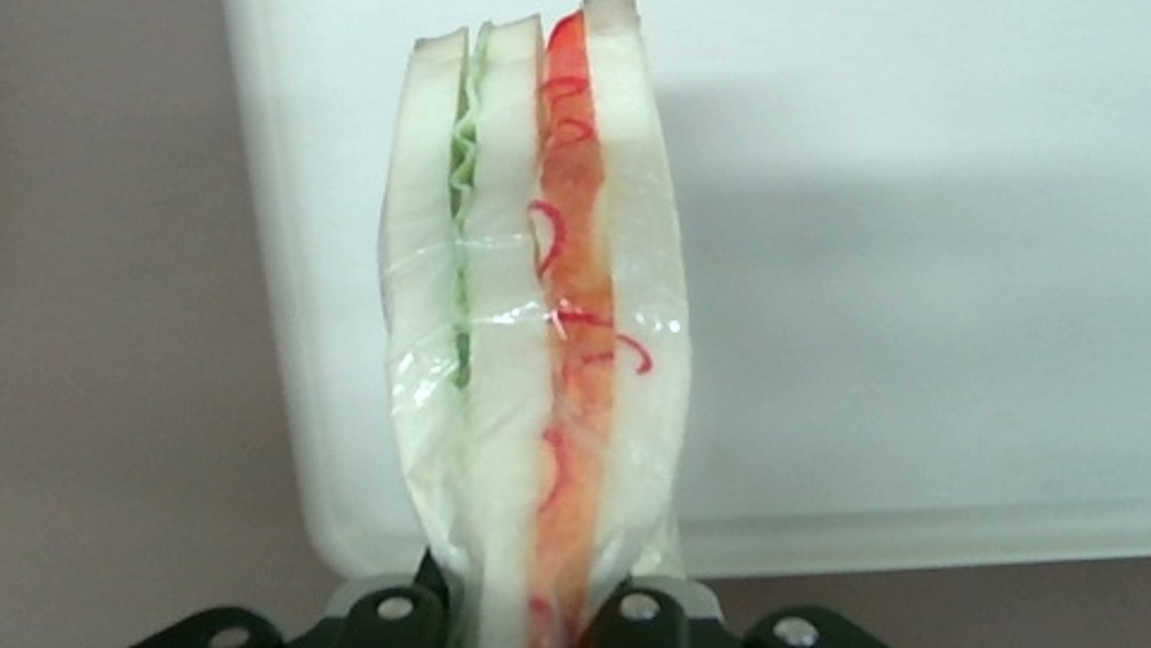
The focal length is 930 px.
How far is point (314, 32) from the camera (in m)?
0.319
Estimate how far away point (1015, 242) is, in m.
0.331
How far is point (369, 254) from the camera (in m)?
0.338
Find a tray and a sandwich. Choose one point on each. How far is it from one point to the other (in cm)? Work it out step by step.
Tray: pixel (989, 178), depth ~ 32.6 cm
Sandwich: pixel (539, 369), depth ~ 13.9 cm
Gap across the image ~ 15.0 cm
Depth gap = 32.6 - 13.9 = 18.7 cm
Distance = sqrt(gap across the image**2 + depth gap**2) = sqrt(15.0**2 + 18.7**2) = 24.0 cm
